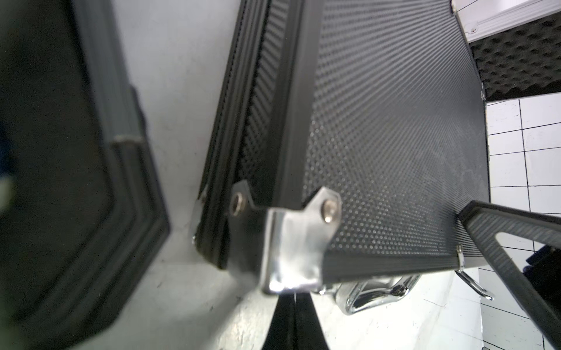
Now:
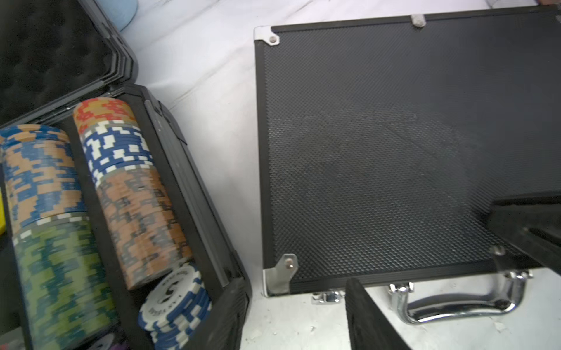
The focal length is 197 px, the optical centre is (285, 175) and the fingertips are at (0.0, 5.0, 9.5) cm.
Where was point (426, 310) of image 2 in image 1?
[359, 298]
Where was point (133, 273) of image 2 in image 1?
out of view
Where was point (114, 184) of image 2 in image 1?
out of view
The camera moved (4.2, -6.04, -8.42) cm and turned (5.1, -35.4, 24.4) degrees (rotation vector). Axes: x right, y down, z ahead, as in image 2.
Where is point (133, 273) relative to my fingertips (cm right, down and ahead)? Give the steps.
In image 1: out of view, so can't triangulate
Estimated depth ≈ 11.3 cm
Right of the camera ≈ -8.8 cm
Down from the camera ≈ 5.3 cm
From the fingertips = (right, down, depth) - fingertips = (-8.8, 5.3, 11.3) - (0.0, 5.0, 9.5) = (-8.8, 0.3, 1.8) cm
Would the fingertips close on that exact spot? no
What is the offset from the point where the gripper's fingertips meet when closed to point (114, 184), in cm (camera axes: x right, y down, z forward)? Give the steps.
In image 1: out of view, so can't triangulate
Estimated depth ≈ 12.3 cm
Right of the camera = (x - centre x) * depth / focal length = (114 - 285) * 12.3 / 197 = -10.7 cm
Down from the camera = (y - centre y) * depth / focal length = (184 - 175) * 12.3 / 197 = 0.6 cm
From the fingertips = (right, down, depth) - fingertips = (-10.7, 0.6, 12.3) - (0.0, 5.0, 9.5) = (-10.7, -4.4, 2.8) cm
Would the fingertips close on that exact spot? no
